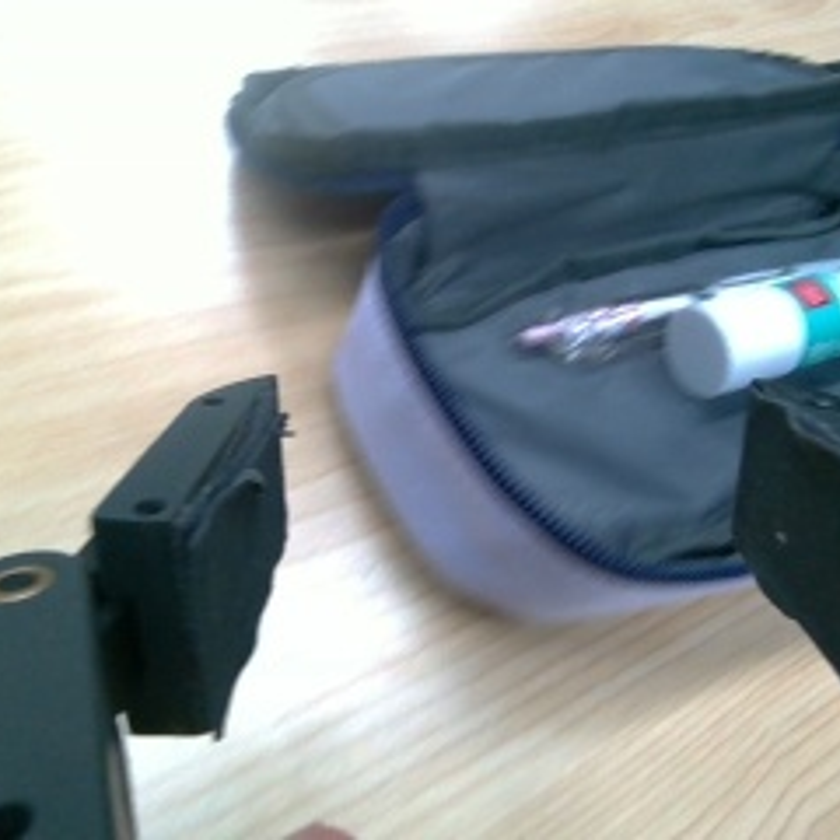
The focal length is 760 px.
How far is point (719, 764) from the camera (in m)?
0.162
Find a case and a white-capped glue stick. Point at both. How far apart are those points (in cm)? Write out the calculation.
Case: at (600, 176), depth: about 21.8 cm
White-capped glue stick: at (768, 327), depth: about 19.8 cm
Gap across the image: about 6.0 cm
Depth gap = 21.8 - 19.8 = 2.0 cm
Distance = sqrt(gap across the image^2 + depth gap^2) = sqrt(6.0^2 + 2.0^2) = 6.3 cm
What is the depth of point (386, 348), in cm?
16.4
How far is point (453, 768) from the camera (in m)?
0.154
